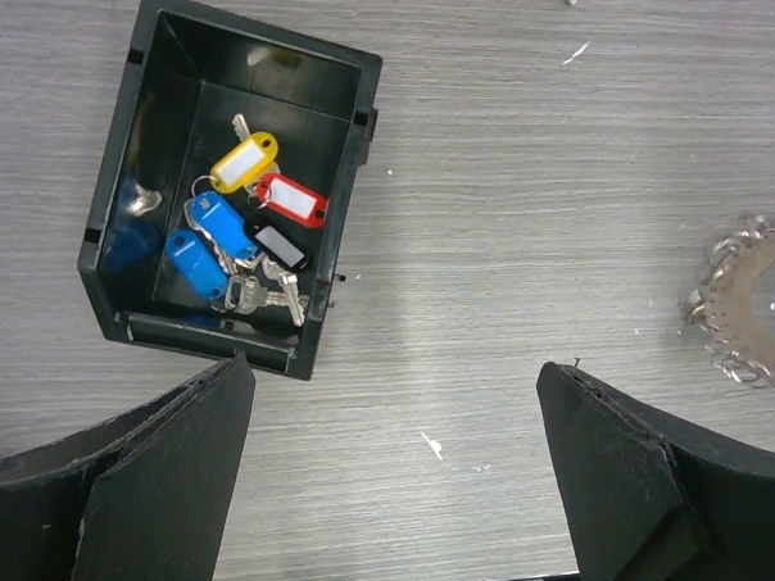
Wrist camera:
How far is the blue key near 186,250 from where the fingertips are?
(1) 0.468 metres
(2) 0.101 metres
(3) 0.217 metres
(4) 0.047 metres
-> (3) 0.217 metres
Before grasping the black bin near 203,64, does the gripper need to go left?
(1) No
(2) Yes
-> (2) Yes
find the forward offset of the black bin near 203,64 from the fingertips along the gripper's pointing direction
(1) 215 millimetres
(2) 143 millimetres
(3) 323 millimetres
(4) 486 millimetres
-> (1) 215 millimetres
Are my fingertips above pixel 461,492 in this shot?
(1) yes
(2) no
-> (1) yes
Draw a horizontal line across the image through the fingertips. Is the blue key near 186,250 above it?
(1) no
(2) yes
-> (2) yes
